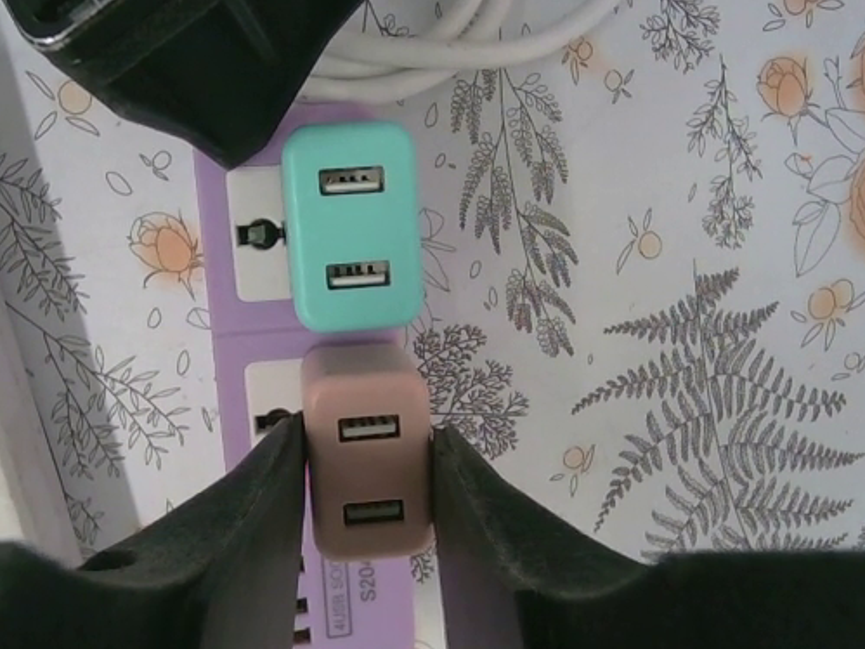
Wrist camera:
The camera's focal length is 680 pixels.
Of the teal plug at (352, 224) and the brown plug at (366, 479), the object closer to the gripper's fingertips is the brown plug.
Looking at the image, the purple strip at (253, 231) is positioned relative to the brown plug at (366, 479) in this vertical direction: up.
Looking at the purple strip at (253, 231), you'd find the gripper off to the right in this shot.
